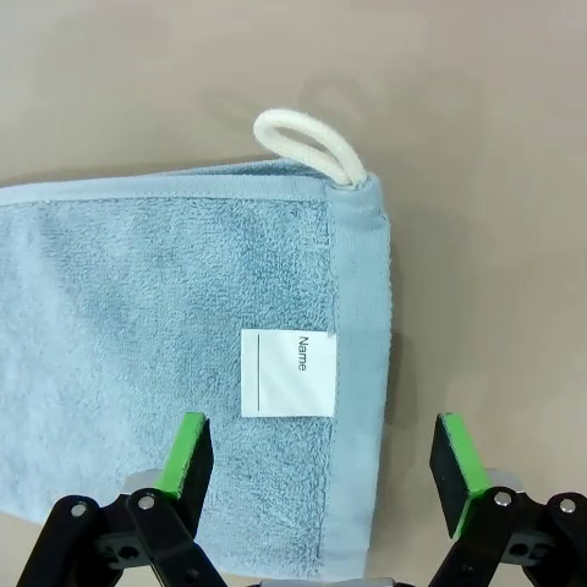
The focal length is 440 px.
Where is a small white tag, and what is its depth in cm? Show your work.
Pixel: (287, 366)
Endpoints: (241, 372), (335, 372)
Apparent size = 335 - 241 = 94 px
Physical size: about 3.4 cm
Distance = focal length * physical size / apparent size = 440 * 3.4 / 94 = 15.9 cm
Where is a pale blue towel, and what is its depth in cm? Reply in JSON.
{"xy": [86, 306], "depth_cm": 16.4}
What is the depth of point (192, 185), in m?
0.148
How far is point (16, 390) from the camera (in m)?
0.179
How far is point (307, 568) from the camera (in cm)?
17.5
